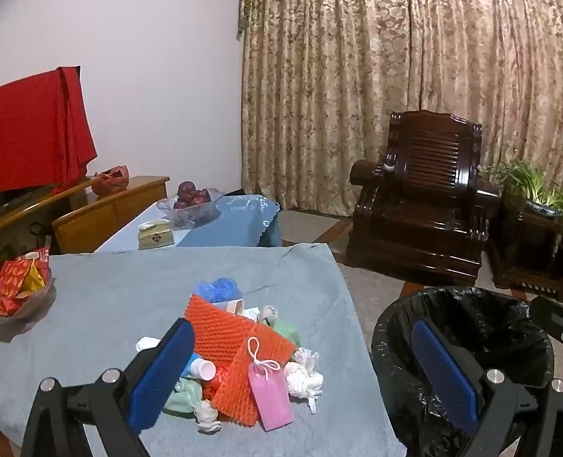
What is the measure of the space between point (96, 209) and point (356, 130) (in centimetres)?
200.4

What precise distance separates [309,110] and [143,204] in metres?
1.608

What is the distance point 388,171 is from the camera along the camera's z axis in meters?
1.750

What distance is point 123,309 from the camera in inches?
19.45

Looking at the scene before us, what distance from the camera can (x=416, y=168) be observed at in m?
1.692

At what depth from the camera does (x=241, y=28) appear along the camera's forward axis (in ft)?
7.357

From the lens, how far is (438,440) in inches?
7.68

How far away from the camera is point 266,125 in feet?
8.241

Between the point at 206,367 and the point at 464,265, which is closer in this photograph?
the point at 206,367

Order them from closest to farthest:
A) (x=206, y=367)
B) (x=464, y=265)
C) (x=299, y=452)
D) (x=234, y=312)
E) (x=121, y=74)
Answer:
(x=299, y=452) < (x=206, y=367) < (x=234, y=312) < (x=464, y=265) < (x=121, y=74)

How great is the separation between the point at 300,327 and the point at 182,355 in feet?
1.222

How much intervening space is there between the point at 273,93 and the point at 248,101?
1.066ft

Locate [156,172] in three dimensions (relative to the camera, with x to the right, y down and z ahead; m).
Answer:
(-1.009, -0.457, 1.938)

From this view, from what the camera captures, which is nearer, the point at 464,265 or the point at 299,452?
the point at 299,452

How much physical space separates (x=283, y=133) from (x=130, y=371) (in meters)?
2.526

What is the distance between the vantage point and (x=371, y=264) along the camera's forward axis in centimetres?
151.4

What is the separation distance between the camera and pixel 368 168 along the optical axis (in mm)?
1363

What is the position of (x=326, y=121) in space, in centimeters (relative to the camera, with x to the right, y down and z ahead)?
(37.7, -95.7, 219.8)

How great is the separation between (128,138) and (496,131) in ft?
8.844

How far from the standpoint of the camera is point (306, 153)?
7.826 feet

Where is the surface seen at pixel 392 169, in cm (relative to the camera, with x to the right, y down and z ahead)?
(78.0, -43.8, 175.1)

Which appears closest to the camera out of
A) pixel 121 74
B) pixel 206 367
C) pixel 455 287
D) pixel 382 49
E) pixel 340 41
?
pixel 206 367

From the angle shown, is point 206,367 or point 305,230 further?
point 305,230
